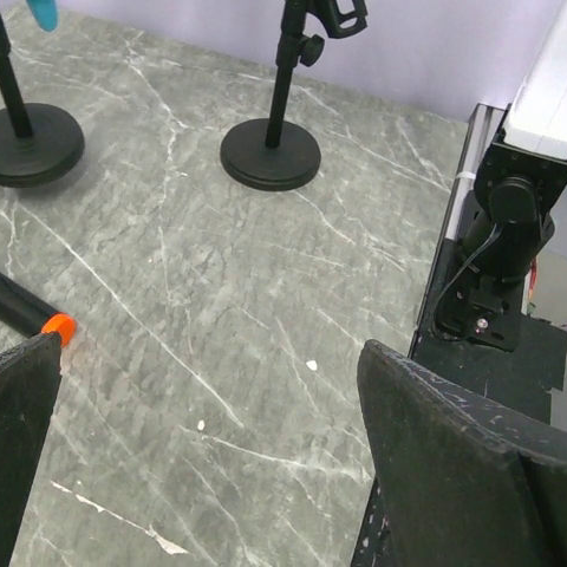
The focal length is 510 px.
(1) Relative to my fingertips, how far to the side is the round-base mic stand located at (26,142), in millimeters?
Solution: 199 mm left
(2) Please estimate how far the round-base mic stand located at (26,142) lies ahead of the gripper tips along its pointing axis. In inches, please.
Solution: ~13.7 in
